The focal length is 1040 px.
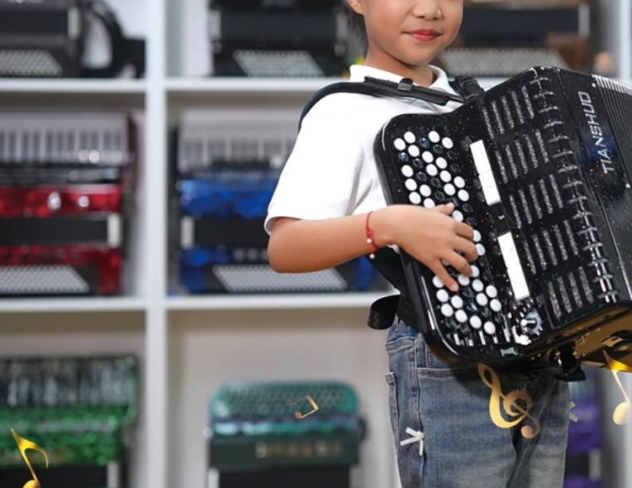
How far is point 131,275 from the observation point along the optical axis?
2.59m

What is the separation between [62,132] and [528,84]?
4.86ft

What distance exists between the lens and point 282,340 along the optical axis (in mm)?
2594

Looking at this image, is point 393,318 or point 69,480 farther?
point 69,480

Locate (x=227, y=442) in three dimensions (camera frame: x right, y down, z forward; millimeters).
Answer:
(-195, 438, 2314)

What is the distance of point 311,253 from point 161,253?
120cm

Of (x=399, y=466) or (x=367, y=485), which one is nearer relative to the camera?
(x=399, y=466)

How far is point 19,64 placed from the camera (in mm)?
2325

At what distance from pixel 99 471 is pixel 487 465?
1.36 metres

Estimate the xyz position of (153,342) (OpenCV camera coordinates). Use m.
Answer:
(-0.36, 0.22, 2.30)

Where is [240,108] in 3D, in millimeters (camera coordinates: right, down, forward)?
(-187, -336, 2577)

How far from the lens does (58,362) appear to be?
247cm

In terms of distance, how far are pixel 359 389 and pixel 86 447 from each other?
68 cm

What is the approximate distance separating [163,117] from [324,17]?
433mm

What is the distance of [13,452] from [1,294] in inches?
13.7

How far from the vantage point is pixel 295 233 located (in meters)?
1.16

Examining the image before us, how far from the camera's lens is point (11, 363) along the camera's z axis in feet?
8.06

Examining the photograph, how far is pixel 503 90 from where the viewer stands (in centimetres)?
116

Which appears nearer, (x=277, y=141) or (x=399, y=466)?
(x=399, y=466)

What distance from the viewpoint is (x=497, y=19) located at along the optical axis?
2.36 meters

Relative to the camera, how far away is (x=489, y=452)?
117 centimetres
